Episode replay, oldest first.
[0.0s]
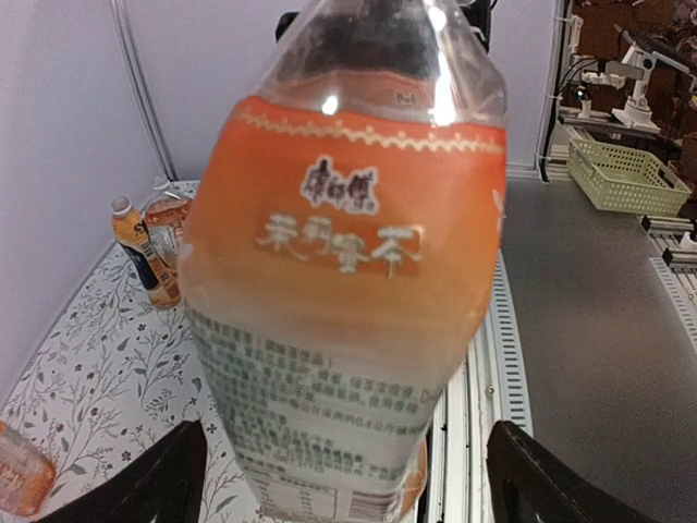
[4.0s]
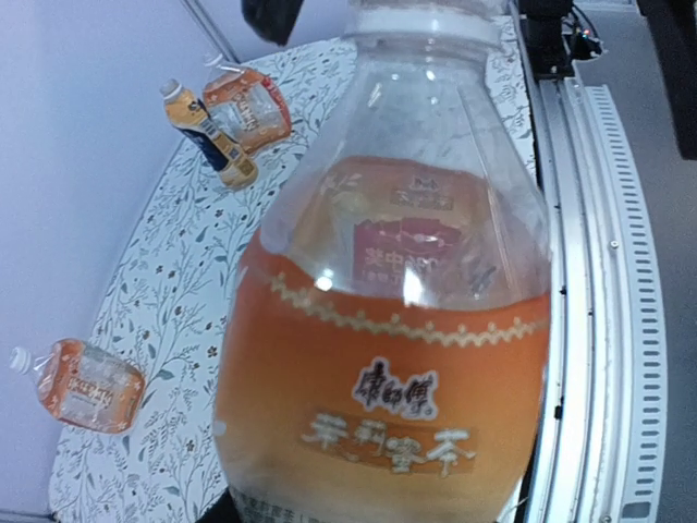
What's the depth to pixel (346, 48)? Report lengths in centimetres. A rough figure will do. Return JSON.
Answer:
{"answer_cm": 71}
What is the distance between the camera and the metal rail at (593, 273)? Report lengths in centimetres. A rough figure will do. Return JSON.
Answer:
{"answer_cm": 33}
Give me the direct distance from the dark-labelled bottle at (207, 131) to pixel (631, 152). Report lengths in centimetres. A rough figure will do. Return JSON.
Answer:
{"answer_cm": 58}
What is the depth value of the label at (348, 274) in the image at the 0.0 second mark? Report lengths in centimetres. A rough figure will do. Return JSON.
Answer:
{"answer_cm": 5}
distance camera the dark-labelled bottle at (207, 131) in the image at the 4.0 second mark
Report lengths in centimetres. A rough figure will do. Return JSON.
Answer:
{"answer_cm": 49}
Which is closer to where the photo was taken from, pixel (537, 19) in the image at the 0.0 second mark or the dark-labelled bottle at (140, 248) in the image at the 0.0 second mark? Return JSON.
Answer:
{"answer": "dark-labelled bottle at (140, 248) in the image at the 0.0 second mark"}
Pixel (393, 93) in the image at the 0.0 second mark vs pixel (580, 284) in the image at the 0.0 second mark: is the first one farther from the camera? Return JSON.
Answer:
{"answer": false}
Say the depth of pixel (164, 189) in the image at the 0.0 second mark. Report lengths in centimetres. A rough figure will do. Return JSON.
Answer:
{"answer_cm": 96}
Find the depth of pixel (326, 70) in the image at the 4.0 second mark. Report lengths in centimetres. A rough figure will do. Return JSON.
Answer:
{"answer_cm": 69}
